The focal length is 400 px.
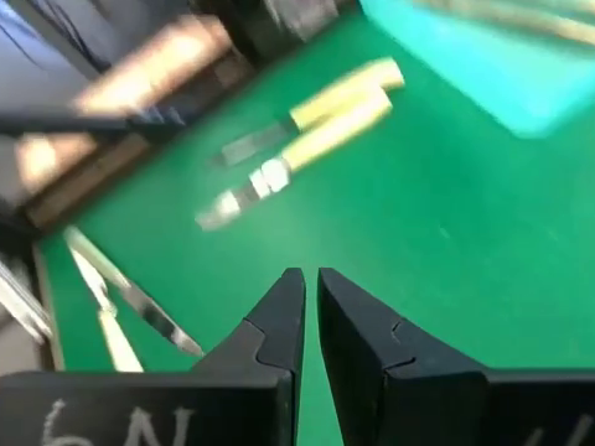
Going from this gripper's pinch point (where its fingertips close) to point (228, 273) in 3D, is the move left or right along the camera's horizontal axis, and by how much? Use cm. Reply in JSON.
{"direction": "left", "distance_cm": 6.8}

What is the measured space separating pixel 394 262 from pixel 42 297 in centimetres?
37.0

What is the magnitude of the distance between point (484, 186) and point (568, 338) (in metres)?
0.121

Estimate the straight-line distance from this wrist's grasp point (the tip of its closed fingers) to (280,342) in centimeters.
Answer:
4.4

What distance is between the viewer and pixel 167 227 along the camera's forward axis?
0.409 meters

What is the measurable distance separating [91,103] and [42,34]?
0.918m

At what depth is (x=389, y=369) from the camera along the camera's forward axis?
0.198 feet

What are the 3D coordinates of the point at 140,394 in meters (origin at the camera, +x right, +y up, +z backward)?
(-0.013, -0.014, -0.033)

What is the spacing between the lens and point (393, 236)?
32.9 centimetres

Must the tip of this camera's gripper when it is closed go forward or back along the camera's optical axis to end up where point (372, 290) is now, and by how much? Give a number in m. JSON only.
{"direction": "forward", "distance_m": 0.208}

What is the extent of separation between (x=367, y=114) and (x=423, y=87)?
0.058 metres

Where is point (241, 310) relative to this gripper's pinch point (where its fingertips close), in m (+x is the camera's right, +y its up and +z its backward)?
(-0.054, -0.057, -0.236)

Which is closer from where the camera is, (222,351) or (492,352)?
(222,351)

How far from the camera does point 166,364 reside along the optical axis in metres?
0.348

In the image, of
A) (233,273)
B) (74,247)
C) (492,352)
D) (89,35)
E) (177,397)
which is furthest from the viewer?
(89,35)

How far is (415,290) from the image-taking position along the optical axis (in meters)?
0.307

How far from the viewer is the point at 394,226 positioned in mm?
332

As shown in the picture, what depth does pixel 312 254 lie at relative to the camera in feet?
1.133

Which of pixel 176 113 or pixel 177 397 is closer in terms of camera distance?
pixel 177 397

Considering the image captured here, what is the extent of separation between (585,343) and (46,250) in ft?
1.680

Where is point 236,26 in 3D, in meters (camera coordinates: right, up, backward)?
(-0.064, 0.203, -0.412)

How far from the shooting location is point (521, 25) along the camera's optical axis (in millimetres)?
369

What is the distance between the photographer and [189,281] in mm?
375

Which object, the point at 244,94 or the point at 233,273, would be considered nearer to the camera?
the point at 233,273

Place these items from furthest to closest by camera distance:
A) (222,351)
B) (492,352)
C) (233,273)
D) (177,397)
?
1. (233,273)
2. (492,352)
3. (222,351)
4. (177,397)

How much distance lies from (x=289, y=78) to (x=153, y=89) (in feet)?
0.610

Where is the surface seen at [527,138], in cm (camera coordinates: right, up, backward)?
(18.2, 6.7, -32.7)
